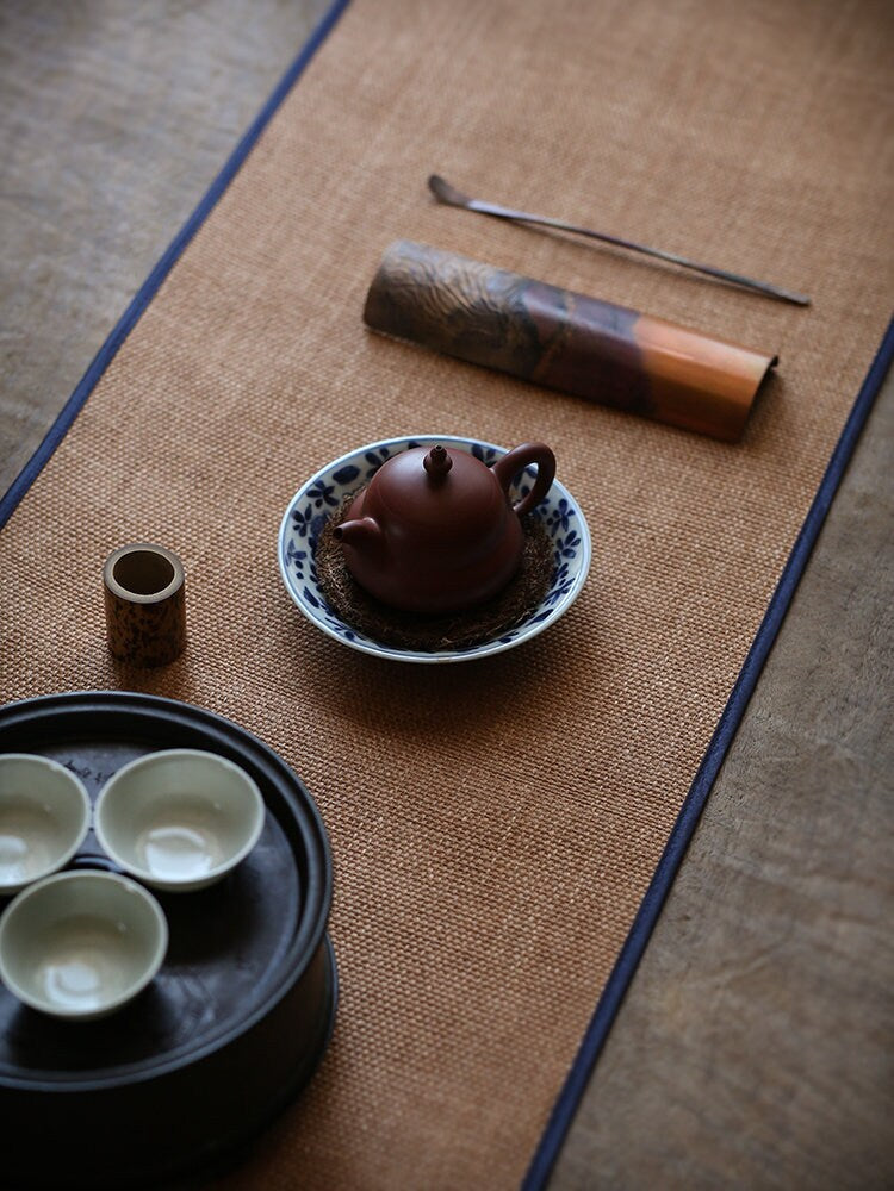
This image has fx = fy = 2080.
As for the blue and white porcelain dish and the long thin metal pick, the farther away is the long thin metal pick.
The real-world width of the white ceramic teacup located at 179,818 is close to 2 inches.
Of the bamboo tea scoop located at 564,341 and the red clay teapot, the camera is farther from the bamboo tea scoop.
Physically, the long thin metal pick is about 7 inches in length.
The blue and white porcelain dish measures 5 inches across.
